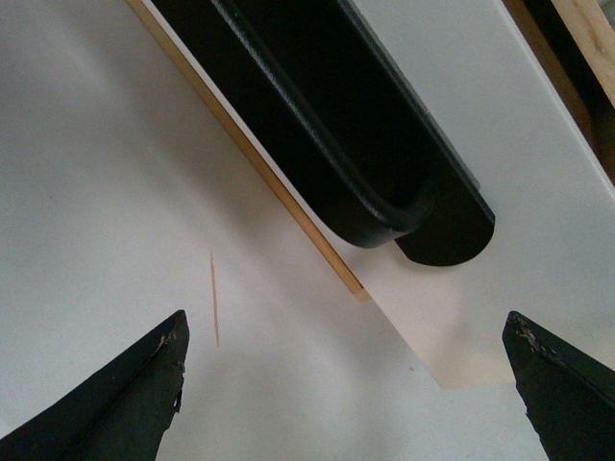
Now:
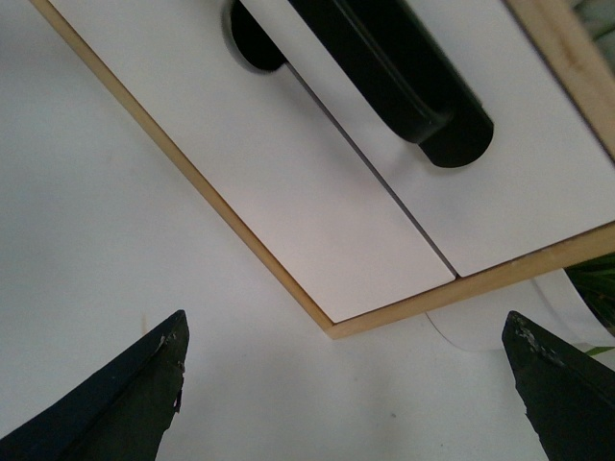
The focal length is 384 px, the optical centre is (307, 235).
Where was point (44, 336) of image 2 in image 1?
[130, 267]
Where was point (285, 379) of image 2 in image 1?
[321, 330]
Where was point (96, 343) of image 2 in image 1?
[170, 278]
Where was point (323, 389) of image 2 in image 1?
[352, 343]
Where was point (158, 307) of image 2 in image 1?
[218, 255]
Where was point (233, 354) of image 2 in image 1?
[278, 303]
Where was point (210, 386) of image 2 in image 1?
[261, 327]
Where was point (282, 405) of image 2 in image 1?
[319, 352]
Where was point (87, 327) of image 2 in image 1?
[163, 264]
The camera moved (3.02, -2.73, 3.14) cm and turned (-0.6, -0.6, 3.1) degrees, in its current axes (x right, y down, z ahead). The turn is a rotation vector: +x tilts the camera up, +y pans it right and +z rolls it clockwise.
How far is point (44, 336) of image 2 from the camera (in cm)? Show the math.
In image 1: (130, 267)
Lens distortion: small
With the camera's turn undone = (130, 267) rotated by (0.6, 0.6, -3.1) degrees = (137, 272)
Parallax in x = 137 - 44 = 93 px
Pixels from centre = 137 - 307 = -170 px
Depth = (focal length · move right - pixels from centre · move ahead) / parallax = (384 · 3.02 - (-170) · 3.14) / 93 = (1159.68 - (-533.8)) / 93 = 1693.48 / 93 = 18.2 cm
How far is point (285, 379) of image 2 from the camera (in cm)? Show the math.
In image 1: (321, 330)
Lens distortion: small
With the camera's turn undone = (321, 330) rotated by (0.6, 0.6, -3.1) degrees = (330, 325)
Parallax in y = 325 - 379 = -54 px
Pixels from centre = 325 - 235 = 90 px
Depth = (focal length · move down - pixels from centre · move ahead) / parallax = (384 · (-2.73) - 90 · 3.14) / (-54) = (-1048.32 - 282.6) / (-54) = -1330.92 / (-54) = 24.6 cm
